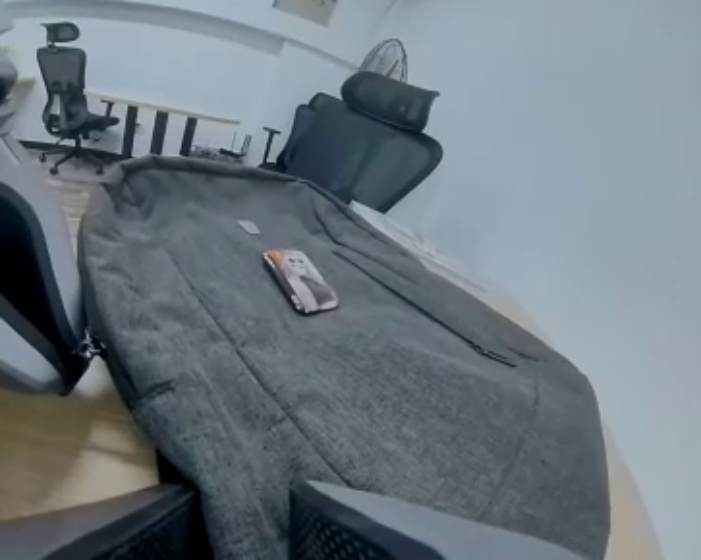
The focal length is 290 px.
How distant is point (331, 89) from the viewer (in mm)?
2422

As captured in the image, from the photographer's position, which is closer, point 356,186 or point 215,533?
point 215,533

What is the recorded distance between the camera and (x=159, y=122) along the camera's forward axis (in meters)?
1.29

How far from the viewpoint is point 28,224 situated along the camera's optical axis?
75 mm

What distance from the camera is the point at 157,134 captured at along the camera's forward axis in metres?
1.34

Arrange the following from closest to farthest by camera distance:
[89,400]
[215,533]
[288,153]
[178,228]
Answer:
1. [215,533]
2. [89,400]
3. [178,228]
4. [288,153]

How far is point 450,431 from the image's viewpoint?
157 millimetres

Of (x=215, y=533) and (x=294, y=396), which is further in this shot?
(x=294, y=396)

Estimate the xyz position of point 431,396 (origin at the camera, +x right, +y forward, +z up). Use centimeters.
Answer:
(5.0, 16.8, -6.5)

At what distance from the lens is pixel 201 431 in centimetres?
8.8

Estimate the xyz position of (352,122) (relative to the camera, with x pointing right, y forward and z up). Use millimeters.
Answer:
(31, 1026, 548)

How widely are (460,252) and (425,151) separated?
446 millimetres

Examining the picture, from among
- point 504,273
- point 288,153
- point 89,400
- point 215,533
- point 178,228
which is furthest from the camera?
point 288,153

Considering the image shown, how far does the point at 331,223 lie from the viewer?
0.30 metres

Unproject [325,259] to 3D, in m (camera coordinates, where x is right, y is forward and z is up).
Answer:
(-0.021, 0.251, 0.017)

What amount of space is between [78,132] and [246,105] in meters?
1.35

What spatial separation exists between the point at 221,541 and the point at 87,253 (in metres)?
0.15

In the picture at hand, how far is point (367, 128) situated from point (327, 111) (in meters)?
0.20

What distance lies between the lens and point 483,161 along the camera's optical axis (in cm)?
120.7

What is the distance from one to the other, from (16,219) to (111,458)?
118 millimetres

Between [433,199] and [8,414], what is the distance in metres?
1.52

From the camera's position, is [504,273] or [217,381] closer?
[217,381]

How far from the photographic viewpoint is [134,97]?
1.11 metres
